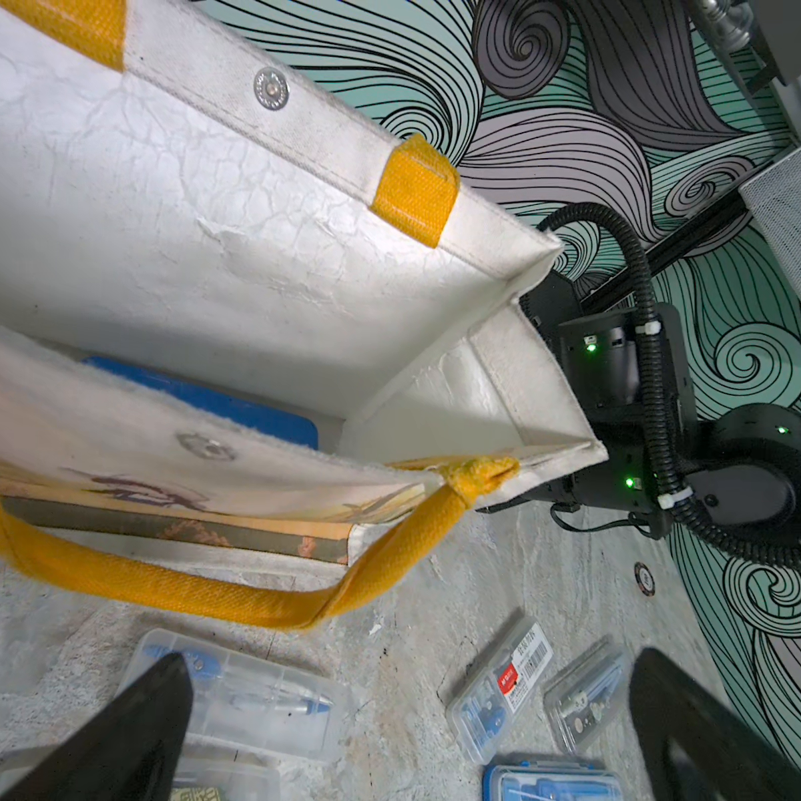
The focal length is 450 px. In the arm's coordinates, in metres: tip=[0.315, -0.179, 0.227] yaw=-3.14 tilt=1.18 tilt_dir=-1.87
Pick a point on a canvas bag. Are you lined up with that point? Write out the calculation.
Canvas bag: pixel (173, 226)
Where the gripper would land, going straight down: (171, 714)
Gap right in the image ≈ -0.079 m
Gap up in the image ≈ 0.159 m
Image right, in the arm's axes = (cos(yaw), sin(yaw)) = (cos(-3.14), sin(-3.14)) = (-1.000, -0.002)
Image up, in the arm's axes = (-sin(yaw), cos(yaw)) = (0.002, -1.000)
Move = gap right × image right + gap up × image up = -0.079 × (-1.000, -0.002) + 0.159 × (0.002, -1.000) = (0.079, -0.159) m
New position = tip + move = (0.315, -0.179) + (0.079, -0.159) = (0.394, -0.338) m
Length of the move = √(0.079² + (-0.159)²) = 0.178 m
Lined up (within 0.02 m)? 0.178 ≥ 0.02, so no
